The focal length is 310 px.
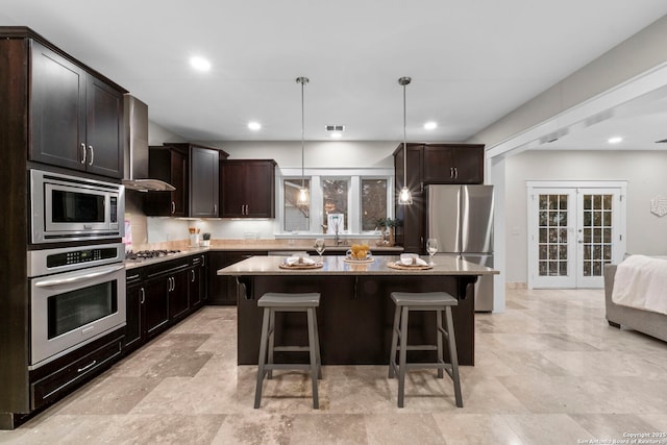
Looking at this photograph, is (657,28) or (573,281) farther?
(573,281)

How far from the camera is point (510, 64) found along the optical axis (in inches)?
110

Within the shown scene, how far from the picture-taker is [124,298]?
2705 mm

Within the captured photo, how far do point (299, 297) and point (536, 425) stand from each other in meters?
1.74

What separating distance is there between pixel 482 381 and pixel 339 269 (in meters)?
1.47

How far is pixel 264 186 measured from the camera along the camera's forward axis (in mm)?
5078

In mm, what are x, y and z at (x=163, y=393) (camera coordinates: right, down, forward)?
(-1292, 1296, 2346)

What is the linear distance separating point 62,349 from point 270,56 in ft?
8.87

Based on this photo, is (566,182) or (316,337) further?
(566,182)

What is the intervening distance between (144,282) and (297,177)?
2975 millimetres

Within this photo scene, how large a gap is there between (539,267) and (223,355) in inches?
227

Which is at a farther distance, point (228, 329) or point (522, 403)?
point (228, 329)

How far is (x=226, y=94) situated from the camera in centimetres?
344

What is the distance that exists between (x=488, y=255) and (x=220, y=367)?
3.66 meters

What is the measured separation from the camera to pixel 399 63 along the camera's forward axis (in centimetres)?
279

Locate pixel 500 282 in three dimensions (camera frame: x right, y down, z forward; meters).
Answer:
(2.40, 0.87, 4.44)

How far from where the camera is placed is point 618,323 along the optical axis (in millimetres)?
3725

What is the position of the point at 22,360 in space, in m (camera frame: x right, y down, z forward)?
(-1.91, 0.84, 1.90)

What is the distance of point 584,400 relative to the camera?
2.23m

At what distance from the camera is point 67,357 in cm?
215

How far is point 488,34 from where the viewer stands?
7.73 feet

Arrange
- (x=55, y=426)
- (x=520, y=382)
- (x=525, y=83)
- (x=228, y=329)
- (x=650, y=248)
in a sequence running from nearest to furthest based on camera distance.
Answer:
(x=55, y=426) → (x=520, y=382) → (x=525, y=83) → (x=228, y=329) → (x=650, y=248)

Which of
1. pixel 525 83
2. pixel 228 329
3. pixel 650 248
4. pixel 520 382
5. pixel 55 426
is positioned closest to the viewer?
pixel 55 426
